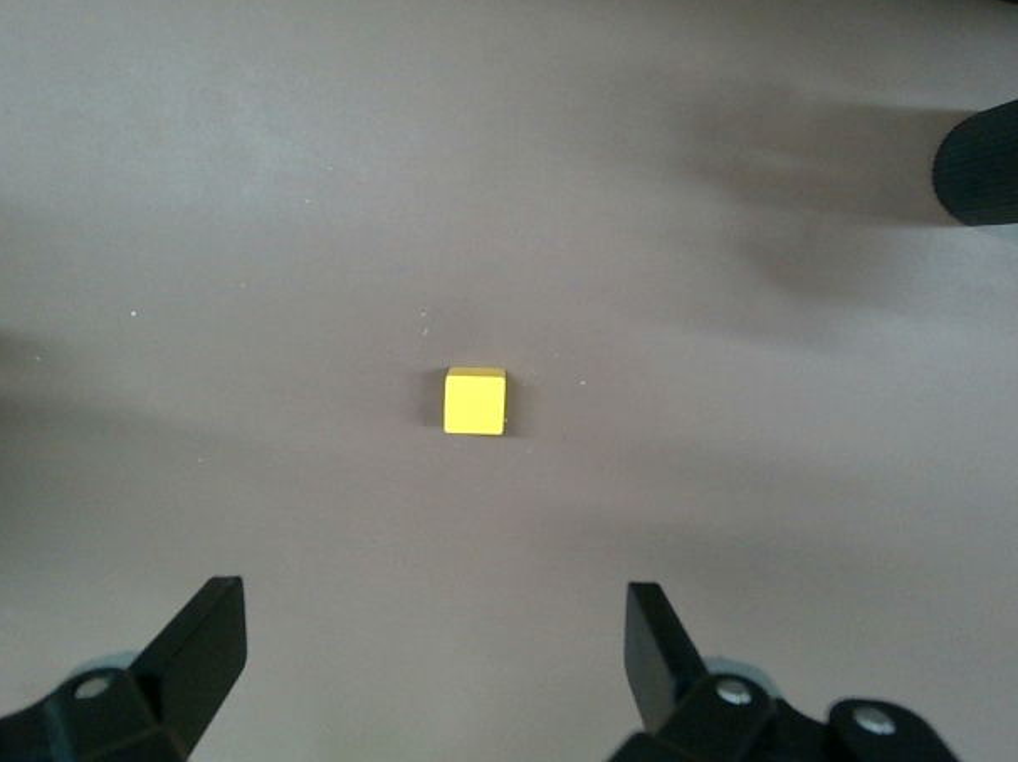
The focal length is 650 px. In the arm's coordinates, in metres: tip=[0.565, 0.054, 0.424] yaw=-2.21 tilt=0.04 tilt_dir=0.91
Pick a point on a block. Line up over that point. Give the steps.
Block: pixel (476, 403)
Spot straight below the gripper: (484, 381)
Offset right in the picture: about -0.007 m
Offset up in the picture: about -0.018 m
Picture right, in the arm's axes = (cos(yaw), sin(yaw)) = (cos(-2.21), sin(-2.21)) = (-0.597, -0.803)
Picture up, in the arm's axes = (-sin(yaw), cos(yaw)) = (0.803, -0.597)
Move = offset right * picture right + offset up * picture up = -0.007 * (-0.597, -0.803) + (-0.018) * (0.803, -0.597) = (-0.010, 0.016) m
Goal = tip + move = (0.565, 0.054) + (-0.010, 0.016) = (0.555, 0.070) m
Length of the move = sqrt((-0.010)^2 + 0.016^2) = 0.019 m
Lined up before moving (within 0.02 m)? 0.019 < 0.02, so yes
